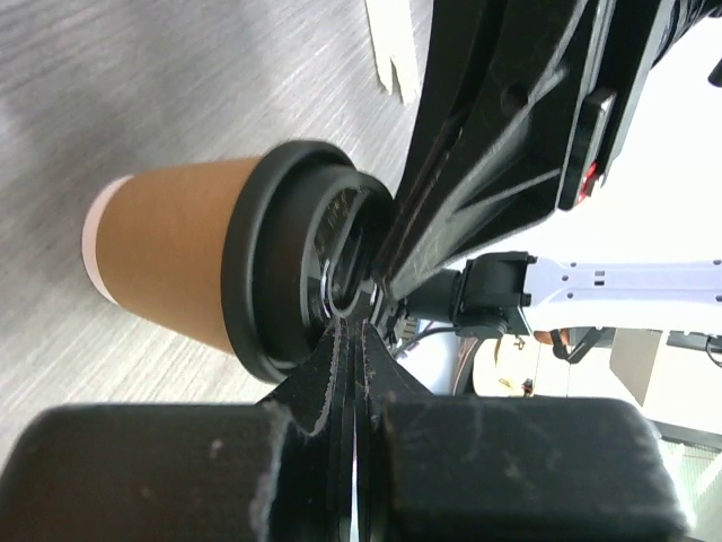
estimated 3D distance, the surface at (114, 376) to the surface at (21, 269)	6 cm
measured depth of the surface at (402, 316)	50 cm
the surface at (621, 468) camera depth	3 cm
